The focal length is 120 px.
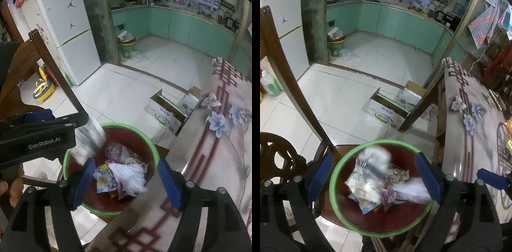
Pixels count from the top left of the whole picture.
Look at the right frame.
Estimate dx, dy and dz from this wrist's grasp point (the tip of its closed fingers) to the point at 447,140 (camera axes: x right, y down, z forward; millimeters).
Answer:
(165, 7, 135)

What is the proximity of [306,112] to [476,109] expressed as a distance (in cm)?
52.6

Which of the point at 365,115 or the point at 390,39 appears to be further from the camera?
the point at 390,39

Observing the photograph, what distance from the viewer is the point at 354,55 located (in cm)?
141.4

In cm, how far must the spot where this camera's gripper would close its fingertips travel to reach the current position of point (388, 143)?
15.5

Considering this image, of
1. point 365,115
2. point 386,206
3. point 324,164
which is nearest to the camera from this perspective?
point 324,164

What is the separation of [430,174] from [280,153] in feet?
0.92

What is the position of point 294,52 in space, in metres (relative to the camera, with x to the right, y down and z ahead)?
(-0.928, -0.756, 0.778)

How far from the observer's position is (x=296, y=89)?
0.19m

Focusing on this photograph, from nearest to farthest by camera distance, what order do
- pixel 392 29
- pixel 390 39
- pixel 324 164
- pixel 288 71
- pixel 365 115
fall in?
pixel 324 164
pixel 288 71
pixel 365 115
pixel 392 29
pixel 390 39

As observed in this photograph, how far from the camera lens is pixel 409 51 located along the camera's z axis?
185.7cm

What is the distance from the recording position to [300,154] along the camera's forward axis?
76.4 centimetres

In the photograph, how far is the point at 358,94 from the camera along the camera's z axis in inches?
44.97

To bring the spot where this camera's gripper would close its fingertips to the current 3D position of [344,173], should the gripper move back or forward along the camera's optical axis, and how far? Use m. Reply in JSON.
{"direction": "forward", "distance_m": 0.124}

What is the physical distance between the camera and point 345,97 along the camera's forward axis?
1.10 meters

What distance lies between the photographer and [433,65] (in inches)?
72.10

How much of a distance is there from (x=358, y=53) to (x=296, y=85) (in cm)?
161.7

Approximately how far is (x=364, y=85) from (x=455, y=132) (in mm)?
1126

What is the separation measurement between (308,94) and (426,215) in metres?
1.31

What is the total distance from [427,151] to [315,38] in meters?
1.75

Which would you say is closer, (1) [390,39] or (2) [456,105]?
(2) [456,105]

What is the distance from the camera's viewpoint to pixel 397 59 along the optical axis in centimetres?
161.4

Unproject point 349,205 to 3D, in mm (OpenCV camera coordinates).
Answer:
(-100, 234, 280)

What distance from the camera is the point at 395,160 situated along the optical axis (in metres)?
0.35

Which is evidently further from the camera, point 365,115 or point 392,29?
point 392,29

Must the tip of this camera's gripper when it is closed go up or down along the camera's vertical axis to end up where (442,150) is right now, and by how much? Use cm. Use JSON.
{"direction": "down", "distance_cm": 3.4}

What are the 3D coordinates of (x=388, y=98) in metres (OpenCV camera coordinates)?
(0.022, -0.231, 1.003)
